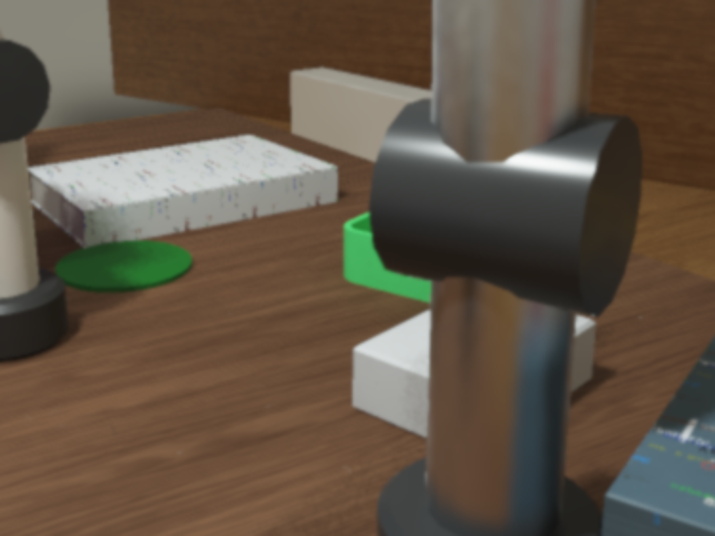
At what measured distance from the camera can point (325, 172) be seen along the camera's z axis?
2.663 feet

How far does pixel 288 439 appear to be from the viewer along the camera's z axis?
454mm

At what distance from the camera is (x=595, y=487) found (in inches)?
16.79

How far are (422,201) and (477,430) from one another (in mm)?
79

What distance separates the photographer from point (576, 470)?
0.438 metres

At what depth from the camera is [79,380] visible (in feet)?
1.651

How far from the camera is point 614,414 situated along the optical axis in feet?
1.594

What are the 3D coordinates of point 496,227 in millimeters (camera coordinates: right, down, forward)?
(40, -12, 281)

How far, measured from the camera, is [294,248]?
2.329 feet

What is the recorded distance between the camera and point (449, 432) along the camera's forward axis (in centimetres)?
32.3

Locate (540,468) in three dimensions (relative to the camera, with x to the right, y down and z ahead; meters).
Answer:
(0.059, 0.065, 0.322)

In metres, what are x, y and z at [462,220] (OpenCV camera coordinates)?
(0.031, -0.014, 0.286)

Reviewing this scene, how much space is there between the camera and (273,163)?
83.0cm
